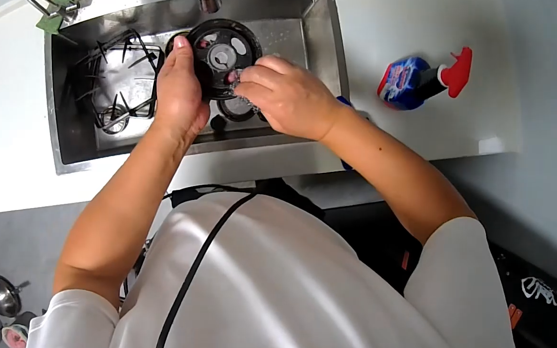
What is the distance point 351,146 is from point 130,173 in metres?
0.290

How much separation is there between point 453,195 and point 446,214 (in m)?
0.027

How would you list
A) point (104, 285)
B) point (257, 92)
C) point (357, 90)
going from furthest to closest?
point (357, 90) > point (257, 92) > point (104, 285)

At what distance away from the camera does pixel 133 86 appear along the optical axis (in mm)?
769

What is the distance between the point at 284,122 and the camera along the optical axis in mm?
384

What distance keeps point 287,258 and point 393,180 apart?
18.0 centimetres

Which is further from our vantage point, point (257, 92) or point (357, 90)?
point (357, 90)

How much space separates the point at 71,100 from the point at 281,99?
68.7cm

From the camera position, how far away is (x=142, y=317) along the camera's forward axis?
0.220 meters

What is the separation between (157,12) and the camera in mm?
712

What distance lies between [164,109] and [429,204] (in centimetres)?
36.3

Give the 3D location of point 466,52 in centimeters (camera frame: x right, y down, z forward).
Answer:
(34.9, -22.0, 41.7)

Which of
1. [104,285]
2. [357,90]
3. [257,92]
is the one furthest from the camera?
[357,90]

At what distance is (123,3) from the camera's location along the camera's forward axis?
53.8 centimetres

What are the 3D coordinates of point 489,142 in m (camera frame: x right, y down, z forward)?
(0.718, -0.111, 0.792)

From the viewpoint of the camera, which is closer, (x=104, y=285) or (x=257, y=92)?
(x=104, y=285)

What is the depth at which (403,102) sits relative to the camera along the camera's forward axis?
59.4 cm

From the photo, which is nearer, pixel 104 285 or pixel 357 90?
pixel 104 285

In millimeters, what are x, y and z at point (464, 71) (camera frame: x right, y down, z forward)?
(343, -186, 430)

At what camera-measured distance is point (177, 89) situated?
0.352m

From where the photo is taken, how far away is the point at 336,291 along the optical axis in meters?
0.243

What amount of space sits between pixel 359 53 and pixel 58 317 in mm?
754

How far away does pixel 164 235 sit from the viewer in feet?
1.247
